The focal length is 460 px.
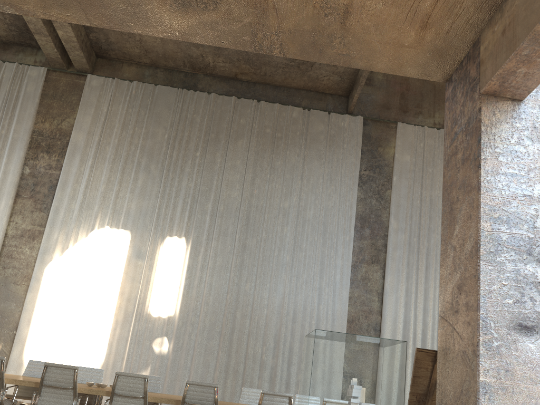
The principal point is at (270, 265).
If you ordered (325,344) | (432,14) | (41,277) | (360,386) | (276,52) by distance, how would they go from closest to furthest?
(432,14), (276,52), (41,277), (360,386), (325,344)

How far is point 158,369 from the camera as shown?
10812mm

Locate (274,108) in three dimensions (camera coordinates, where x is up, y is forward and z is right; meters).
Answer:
(4.32, 12.81, 0.12)

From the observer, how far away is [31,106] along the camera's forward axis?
12282 mm

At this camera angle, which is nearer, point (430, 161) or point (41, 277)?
point (41, 277)

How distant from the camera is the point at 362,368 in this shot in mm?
55926

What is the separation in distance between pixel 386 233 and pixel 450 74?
8.49 meters

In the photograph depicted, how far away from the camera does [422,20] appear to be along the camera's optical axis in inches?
138

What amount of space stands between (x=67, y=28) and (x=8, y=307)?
6886 millimetres

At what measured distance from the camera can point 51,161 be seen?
39.8 feet

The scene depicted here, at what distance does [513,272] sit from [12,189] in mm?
11980

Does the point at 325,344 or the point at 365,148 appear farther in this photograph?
the point at 325,344

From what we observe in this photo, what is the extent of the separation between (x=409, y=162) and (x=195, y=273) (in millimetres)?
6547

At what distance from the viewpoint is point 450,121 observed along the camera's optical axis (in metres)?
3.90

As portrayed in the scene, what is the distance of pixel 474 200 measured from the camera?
3271mm

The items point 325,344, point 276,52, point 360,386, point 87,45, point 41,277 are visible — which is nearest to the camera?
point 276,52

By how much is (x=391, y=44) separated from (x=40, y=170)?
10.8m

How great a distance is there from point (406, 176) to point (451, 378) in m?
10.2

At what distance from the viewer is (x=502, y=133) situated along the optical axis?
11.0 ft

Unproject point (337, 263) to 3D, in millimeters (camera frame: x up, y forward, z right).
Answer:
(32, 11835, 1731)

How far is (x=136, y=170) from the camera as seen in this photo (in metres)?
12.1

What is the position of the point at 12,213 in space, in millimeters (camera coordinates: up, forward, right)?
(1295, 11691, -6498)
